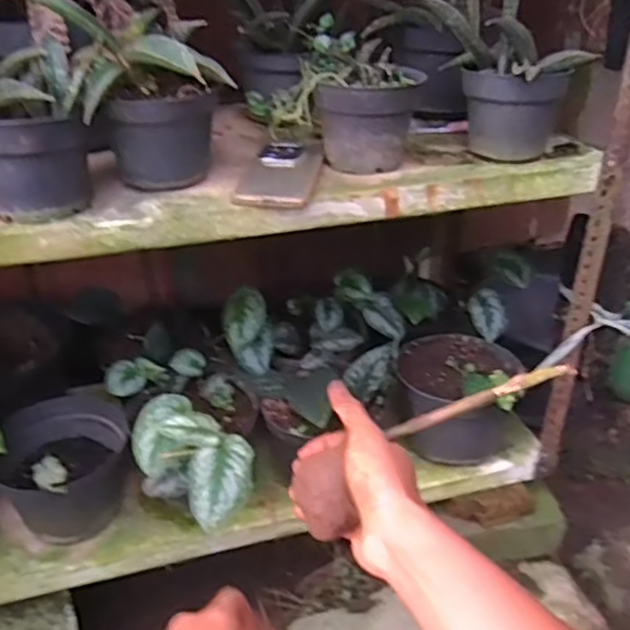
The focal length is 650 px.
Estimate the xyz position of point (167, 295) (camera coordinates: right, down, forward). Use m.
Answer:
(-0.267, -0.036, 1.172)

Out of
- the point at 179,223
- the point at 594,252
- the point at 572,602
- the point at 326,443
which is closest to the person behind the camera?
the point at 326,443

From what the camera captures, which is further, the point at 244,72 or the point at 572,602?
the point at 572,602

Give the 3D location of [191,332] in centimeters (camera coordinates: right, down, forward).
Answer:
(-19.7, 2.8, 104.1)

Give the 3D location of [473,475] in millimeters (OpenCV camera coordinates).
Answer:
(225, 229, 954)

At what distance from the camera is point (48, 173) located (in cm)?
59.4

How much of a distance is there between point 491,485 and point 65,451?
1.967 ft

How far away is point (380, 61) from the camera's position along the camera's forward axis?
2.327ft

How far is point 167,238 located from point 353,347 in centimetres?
43.9

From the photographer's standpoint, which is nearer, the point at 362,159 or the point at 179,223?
the point at 179,223

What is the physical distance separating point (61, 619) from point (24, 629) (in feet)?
0.153

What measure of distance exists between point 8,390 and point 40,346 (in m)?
0.090

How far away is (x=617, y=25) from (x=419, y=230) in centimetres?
53.5

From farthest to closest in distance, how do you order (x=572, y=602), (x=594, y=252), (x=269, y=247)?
(x=269, y=247)
(x=572, y=602)
(x=594, y=252)

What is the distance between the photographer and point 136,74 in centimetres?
59.7

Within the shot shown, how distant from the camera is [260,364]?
3.040 feet

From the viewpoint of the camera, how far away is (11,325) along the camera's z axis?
40.42 inches

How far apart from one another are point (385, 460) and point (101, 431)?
21.08 inches

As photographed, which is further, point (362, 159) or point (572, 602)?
point (572, 602)

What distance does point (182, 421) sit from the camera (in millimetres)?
708

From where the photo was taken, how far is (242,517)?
35.12 inches

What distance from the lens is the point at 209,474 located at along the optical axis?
0.688m

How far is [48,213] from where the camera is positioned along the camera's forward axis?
607 mm
